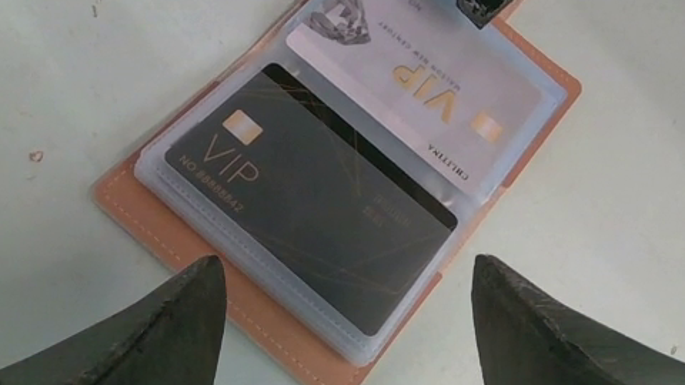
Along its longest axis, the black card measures 8 cm.
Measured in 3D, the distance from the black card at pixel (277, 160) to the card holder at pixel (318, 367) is 7 cm.
